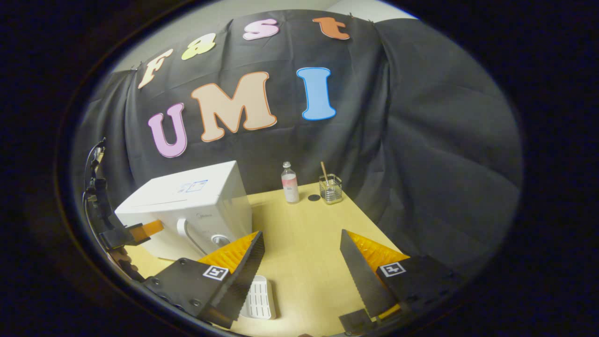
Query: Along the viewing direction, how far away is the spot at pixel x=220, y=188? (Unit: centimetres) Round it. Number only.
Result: 29
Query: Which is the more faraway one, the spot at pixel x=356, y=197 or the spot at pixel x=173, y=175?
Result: spot at pixel x=356, y=197
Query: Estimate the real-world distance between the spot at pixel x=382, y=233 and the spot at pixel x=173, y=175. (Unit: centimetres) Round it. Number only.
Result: 76
